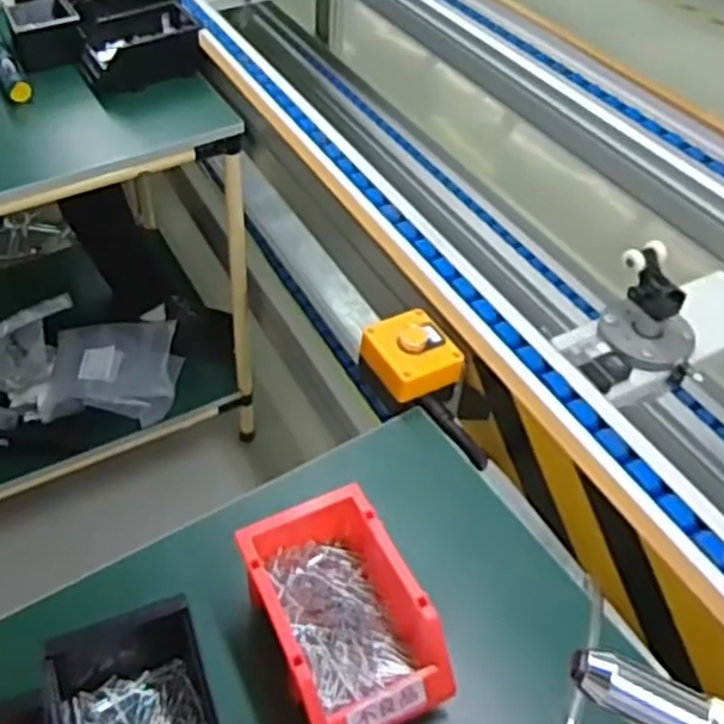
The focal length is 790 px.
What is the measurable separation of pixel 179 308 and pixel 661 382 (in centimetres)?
99.3

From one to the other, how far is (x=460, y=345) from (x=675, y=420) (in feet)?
2.020

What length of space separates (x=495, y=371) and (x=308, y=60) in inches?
56.86

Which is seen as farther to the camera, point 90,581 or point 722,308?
point 722,308

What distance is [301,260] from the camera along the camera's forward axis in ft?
5.081

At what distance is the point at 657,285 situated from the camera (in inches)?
37.94

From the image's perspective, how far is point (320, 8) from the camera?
6.887ft

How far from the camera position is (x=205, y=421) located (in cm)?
167.3

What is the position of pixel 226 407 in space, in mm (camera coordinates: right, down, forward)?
(-297, 91, 1682)

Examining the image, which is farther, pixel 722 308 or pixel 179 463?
pixel 179 463

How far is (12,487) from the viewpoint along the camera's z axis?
1573 millimetres

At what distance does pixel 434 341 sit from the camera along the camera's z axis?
0.810 m

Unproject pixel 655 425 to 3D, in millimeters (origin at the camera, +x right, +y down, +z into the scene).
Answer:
(452, 90, 1339)

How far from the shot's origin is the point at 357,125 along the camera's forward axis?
1857 millimetres

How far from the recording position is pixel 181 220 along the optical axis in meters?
1.940

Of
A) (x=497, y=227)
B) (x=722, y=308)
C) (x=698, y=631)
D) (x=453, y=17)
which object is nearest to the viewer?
(x=698, y=631)

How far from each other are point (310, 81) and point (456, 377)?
1.344m

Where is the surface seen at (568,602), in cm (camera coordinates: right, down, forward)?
(17.7, 20.9, 76.3)

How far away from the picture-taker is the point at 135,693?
1.984ft

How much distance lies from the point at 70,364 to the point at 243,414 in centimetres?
39.9

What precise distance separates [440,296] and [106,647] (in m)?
0.496

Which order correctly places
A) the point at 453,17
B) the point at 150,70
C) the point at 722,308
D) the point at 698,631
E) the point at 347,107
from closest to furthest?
the point at 698,631 → the point at 722,308 → the point at 150,70 → the point at 453,17 → the point at 347,107

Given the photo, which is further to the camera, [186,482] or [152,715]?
[186,482]
